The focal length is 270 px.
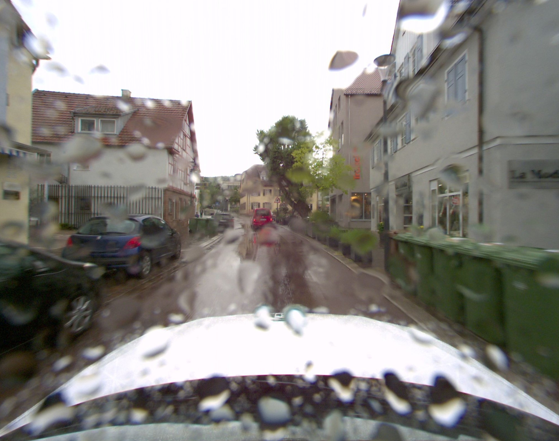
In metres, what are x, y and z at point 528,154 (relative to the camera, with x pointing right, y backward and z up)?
(5.60, -6.05, 1.48)

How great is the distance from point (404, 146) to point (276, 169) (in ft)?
42.6

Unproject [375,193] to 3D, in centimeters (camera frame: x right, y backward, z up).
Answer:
(606, -1705, 171)

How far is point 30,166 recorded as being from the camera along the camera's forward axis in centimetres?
826

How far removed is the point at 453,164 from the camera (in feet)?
26.2

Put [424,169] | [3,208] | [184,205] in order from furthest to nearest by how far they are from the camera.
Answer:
[184,205] → [424,169] → [3,208]

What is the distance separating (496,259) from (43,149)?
1099 centimetres

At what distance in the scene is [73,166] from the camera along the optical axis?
57.4 ft

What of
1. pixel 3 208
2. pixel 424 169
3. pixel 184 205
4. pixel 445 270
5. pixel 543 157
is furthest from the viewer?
pixel 184 205

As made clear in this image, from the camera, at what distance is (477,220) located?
6707mm

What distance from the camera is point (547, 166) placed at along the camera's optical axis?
19.8ft

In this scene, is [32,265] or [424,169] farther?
[424,169]

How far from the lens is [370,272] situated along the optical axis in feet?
21.2

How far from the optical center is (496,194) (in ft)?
20.4

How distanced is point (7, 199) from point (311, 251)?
9.49 m

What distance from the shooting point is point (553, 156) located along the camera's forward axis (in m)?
5.99

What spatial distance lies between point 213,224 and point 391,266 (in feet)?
47.3

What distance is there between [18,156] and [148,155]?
1122 centimetres

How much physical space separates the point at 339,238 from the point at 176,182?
15541 mm

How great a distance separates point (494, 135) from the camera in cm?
615

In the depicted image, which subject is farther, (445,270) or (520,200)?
(520,200)

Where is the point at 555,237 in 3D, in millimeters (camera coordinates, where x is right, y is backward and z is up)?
(6160, -6056, -366)
